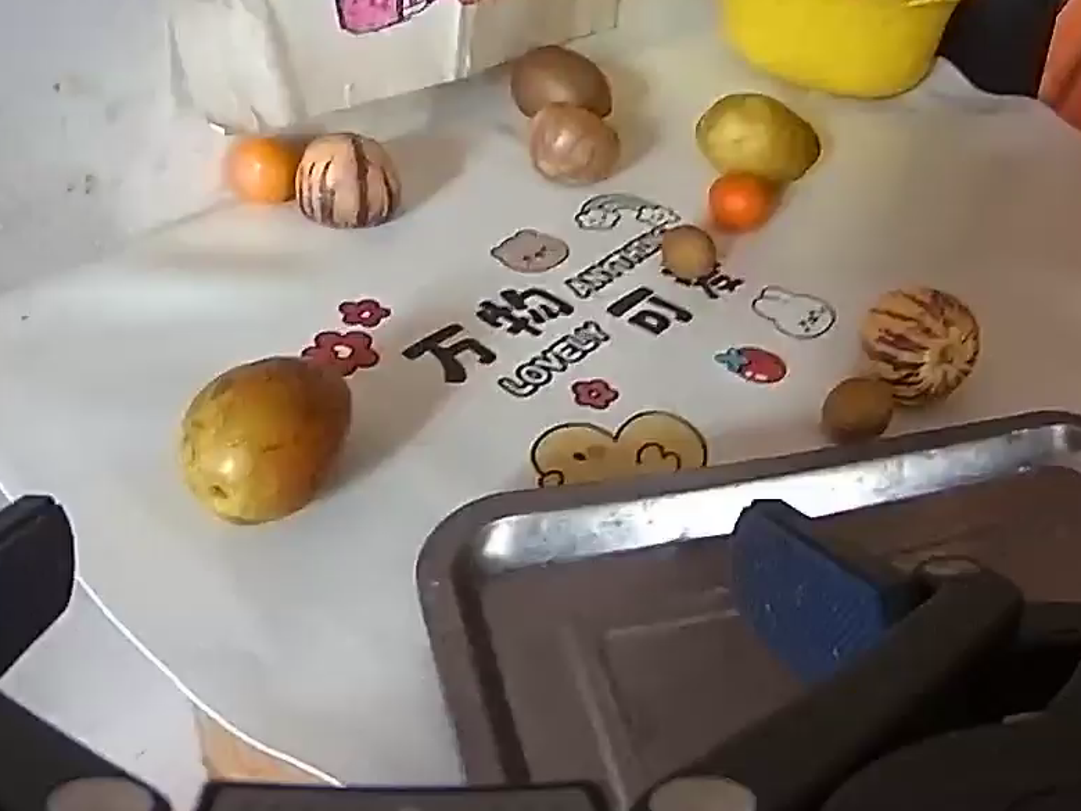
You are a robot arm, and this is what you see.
With pixel x increasing to the right, is the yellow bowl at (836, 25)'s x-coordinate minus the image centre's x negative or positive?
Answer:
Positive.
If you nudge a selection box from the small brown fruit at (857, 409) to the yellow-brown mango at (264, 437) on this image using arrow keys, do you press left or right?
Answer:
Left.
Suppose a half-photo thumbnail must include the striped melon at (922, 347). Which half, right or left, should it show?
Answer:
Right.
In a per-half count of items, which half's total, left or right, does the small brown fruit at (857, 409) add to?
Answer:
Right.
Which direction, left or right as seen in the image, should the yellow-brown mango at (264, 437) be nudged to get it farther from the striped melon at (922, 347)?
Answer:
Left.
